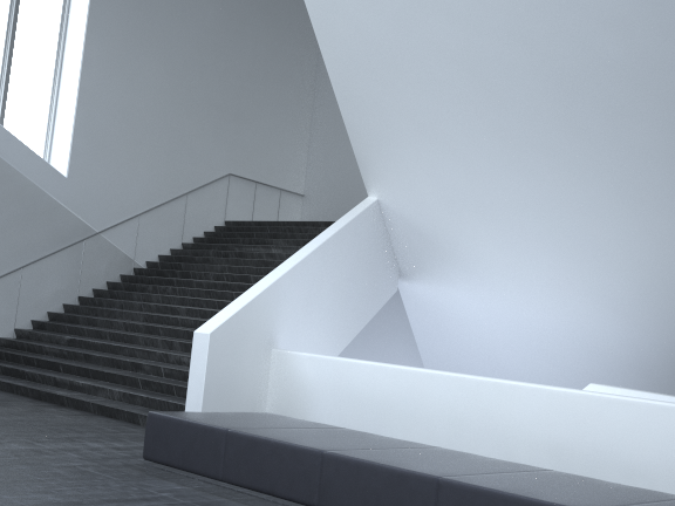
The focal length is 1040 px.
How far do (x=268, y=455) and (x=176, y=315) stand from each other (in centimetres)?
963

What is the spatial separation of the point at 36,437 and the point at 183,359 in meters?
3.95

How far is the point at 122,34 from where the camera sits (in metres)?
20.6

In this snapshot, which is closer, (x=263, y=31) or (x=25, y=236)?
(x=25, y=236)

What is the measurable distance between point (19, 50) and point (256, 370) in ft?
29.2

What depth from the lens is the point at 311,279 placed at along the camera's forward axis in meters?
15.4

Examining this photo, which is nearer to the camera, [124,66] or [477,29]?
[477,29]

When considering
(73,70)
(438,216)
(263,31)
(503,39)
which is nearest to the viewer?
(503,39)

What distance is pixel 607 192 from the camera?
43.5ft

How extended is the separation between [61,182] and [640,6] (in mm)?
12169

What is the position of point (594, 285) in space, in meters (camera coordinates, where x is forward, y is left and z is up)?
(15.09, -3.73, -0.46)

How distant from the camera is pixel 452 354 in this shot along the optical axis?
20607 millimetres

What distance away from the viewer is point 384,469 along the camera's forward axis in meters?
7.58

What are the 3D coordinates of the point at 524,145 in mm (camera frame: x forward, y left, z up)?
(13774, -2488, 1428)

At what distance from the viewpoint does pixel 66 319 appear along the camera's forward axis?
743 inches

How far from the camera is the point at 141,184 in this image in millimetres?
21403

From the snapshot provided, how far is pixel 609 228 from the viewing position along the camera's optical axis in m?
13.8

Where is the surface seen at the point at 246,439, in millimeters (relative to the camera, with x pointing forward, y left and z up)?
(8652, 749, -1539)

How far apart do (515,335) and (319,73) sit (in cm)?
1153

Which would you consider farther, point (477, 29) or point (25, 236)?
point (25, 236)

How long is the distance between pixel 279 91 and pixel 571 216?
1293 cm

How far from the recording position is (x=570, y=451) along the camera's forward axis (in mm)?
10815

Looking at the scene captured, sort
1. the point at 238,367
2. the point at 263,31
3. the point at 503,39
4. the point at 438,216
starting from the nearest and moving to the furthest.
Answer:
the point at 503,39 → the point at 238,367 → the point at 438,216 → the point at 263,31
